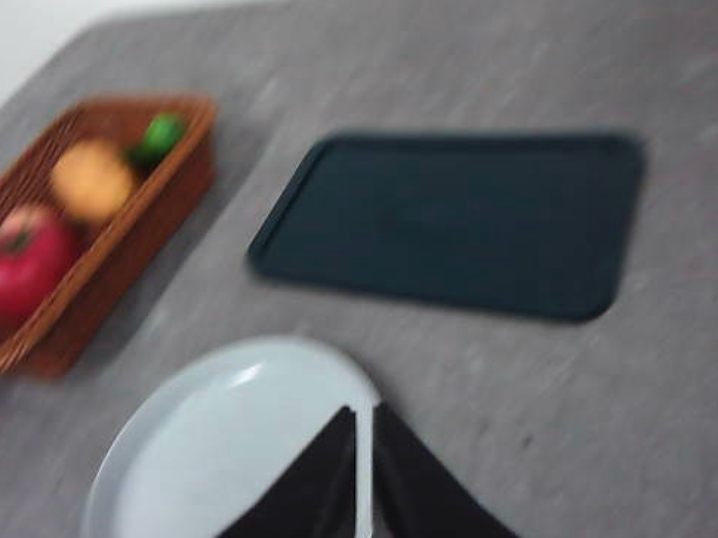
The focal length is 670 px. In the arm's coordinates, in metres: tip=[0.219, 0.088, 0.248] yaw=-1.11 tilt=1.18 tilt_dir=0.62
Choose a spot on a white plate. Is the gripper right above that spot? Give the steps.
White plate: pixel (209, 461)
Where the gripper would land: below the image
Offset right in the image ≈ -0.178 m
Offset up in the image ≈ 0.133 m
Image right, in the arm's axes = (cos(yaw), sin(yaw)) = (cos(-1.11), sin(-1.11)) = (0.445, -0.896)
Image up, in the arm's axes = (-sin(yaw), cos(yaw)) = (0.896, 0.445)
Move = offset right × image right + offset up × image up = -0.178 × (0.445, -0.896) + 0.133 × (0.896, 0.445) = (0.040, 0.219) m
New position = tip + move = (0.219, 0.088) + (0.040, 0.219) = (0.259, 0.307) m
Distance to move = √(0.040² + 0.219²) = 0.223 m
Lined up (within 0.02 m)? 0.223 ≥ 0.02, so no
